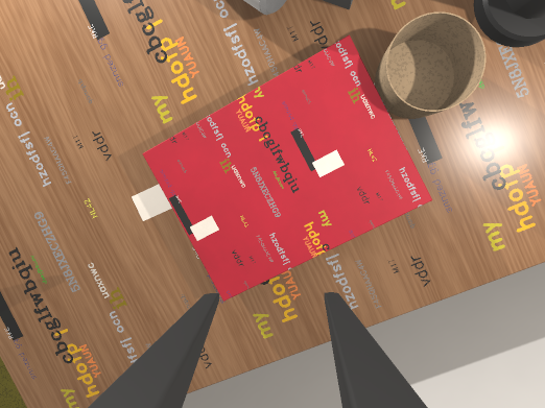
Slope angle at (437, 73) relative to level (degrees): 0
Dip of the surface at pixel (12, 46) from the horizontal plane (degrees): 0
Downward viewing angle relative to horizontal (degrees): 78
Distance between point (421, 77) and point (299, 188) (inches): 6.7
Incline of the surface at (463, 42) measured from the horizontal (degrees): 89
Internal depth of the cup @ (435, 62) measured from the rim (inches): 2.3
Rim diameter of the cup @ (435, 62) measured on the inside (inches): 3.1
